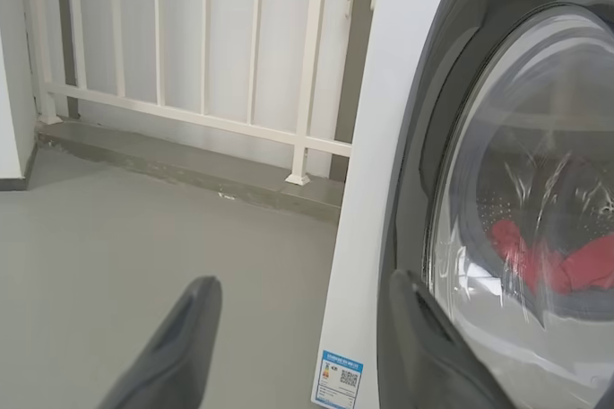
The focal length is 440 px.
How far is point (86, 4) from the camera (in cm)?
132.0
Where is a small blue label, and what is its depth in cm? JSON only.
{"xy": [338, 381], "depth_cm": 64.8}
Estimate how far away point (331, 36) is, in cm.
111.5
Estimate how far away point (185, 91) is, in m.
1.317
